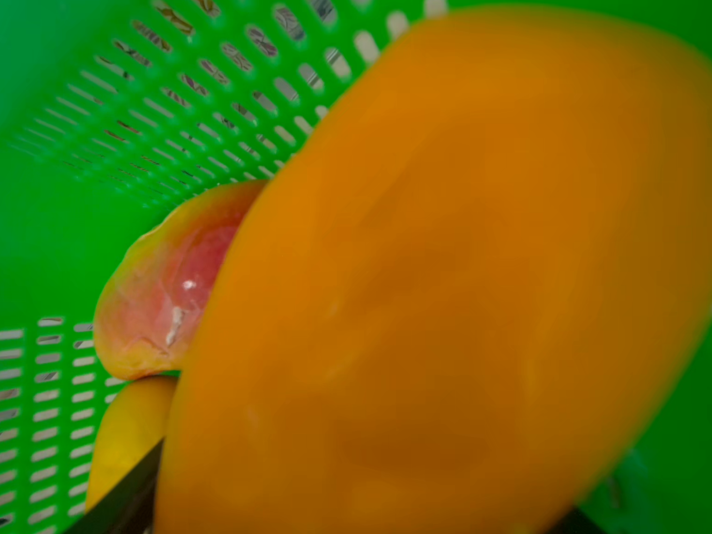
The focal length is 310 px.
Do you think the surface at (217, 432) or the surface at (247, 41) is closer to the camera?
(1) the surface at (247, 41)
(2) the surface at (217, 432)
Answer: (2)
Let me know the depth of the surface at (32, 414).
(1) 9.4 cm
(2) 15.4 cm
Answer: (2)
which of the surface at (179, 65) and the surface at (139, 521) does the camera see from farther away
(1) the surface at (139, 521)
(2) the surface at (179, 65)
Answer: (2)
